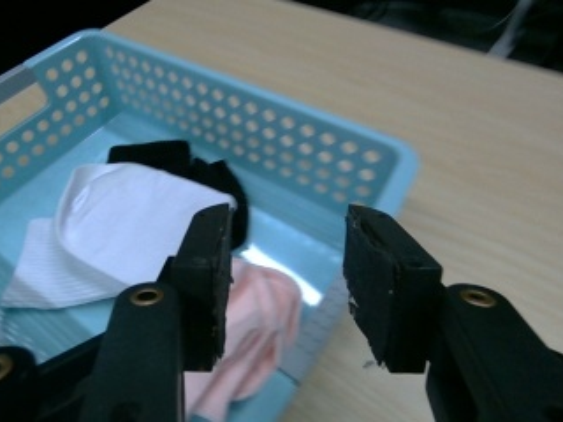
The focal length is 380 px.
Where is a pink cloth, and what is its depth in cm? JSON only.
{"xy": [264, 308], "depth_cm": 22.9}
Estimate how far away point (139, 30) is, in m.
0.48
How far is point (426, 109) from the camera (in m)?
0.36
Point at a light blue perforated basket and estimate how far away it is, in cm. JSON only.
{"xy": [314, 162], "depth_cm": 26.3}
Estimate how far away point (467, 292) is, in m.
0.07
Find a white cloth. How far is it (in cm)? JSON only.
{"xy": [97, 250], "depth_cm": 24.1}
